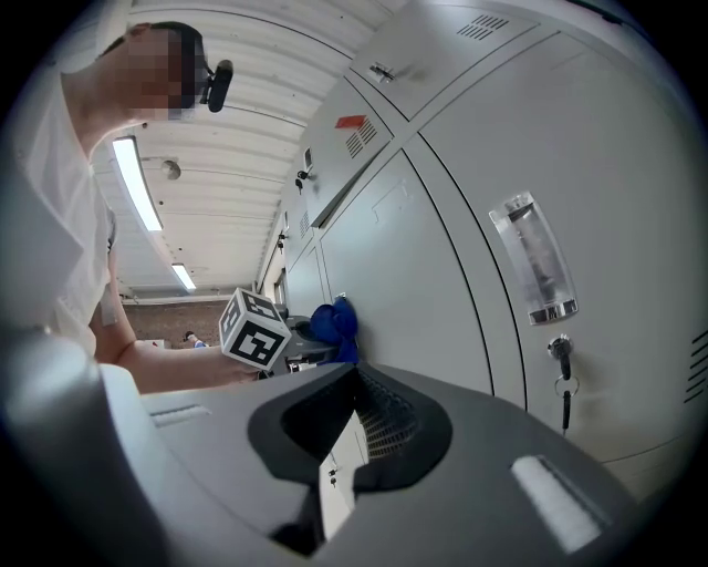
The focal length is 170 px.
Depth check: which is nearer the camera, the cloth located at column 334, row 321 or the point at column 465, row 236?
The point at column 465, row 236
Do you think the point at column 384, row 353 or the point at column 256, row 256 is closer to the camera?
The point at column 384, row 353
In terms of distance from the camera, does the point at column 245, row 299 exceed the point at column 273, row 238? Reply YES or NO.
NO
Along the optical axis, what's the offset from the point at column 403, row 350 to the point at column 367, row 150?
0.033 meters
